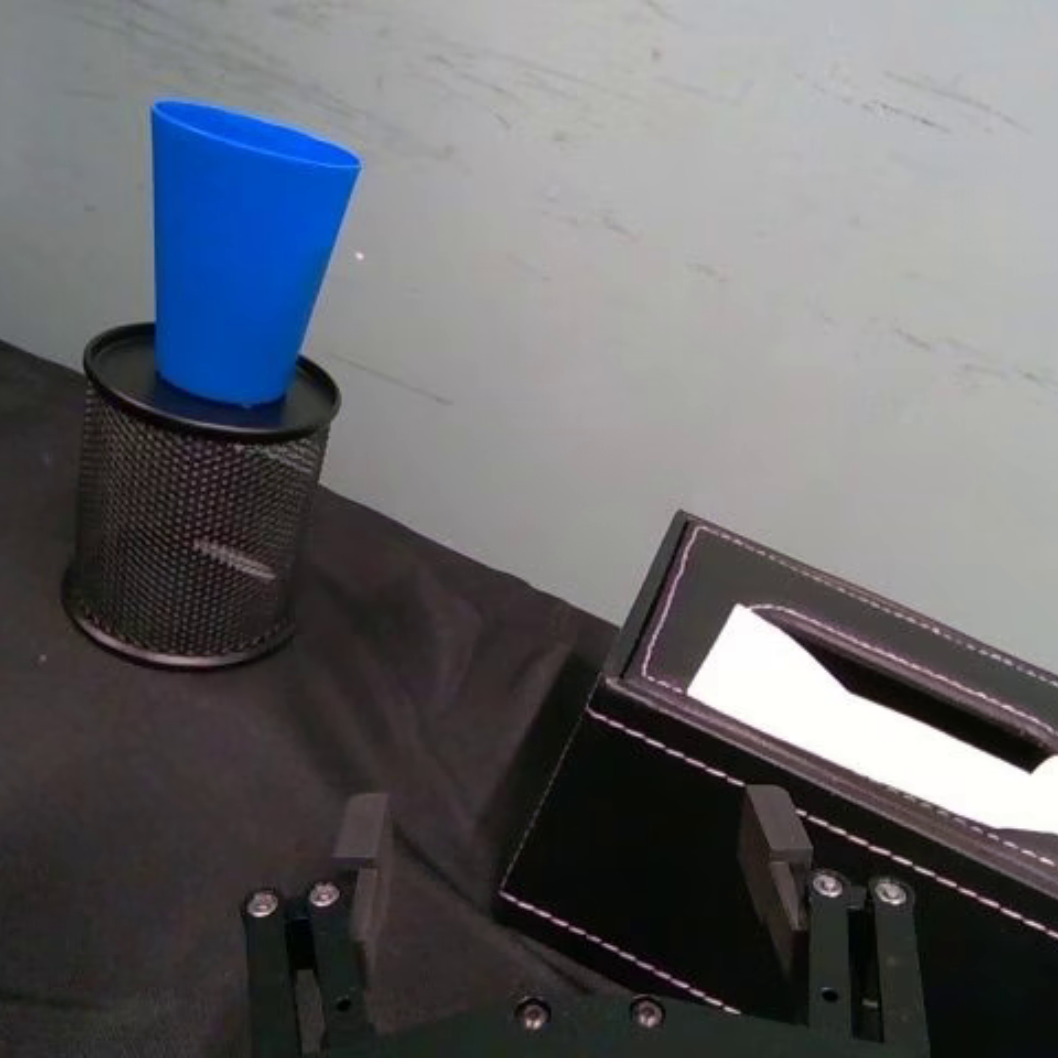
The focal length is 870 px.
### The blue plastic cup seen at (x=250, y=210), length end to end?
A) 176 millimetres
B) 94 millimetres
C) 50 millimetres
B)

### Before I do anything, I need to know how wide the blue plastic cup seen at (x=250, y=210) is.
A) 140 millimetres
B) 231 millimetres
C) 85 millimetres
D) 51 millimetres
D)

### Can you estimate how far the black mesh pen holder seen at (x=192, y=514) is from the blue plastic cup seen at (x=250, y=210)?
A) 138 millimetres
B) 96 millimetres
B)

